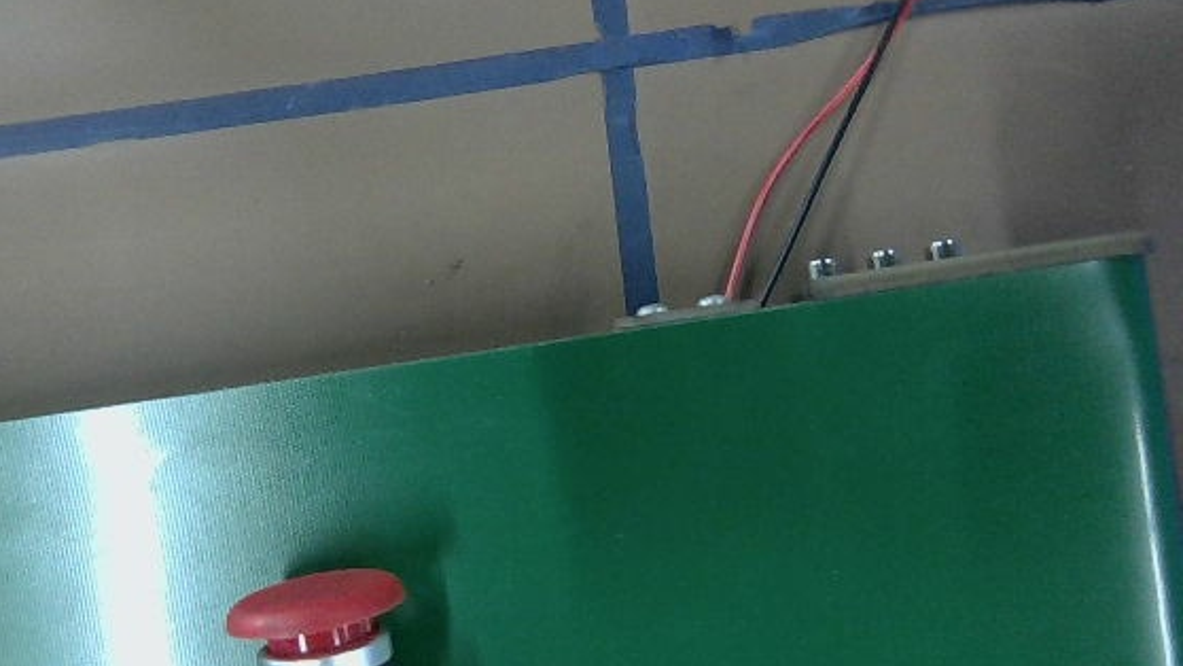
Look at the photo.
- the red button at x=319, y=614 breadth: 0.019 meters
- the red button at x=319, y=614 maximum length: 0.039 meters
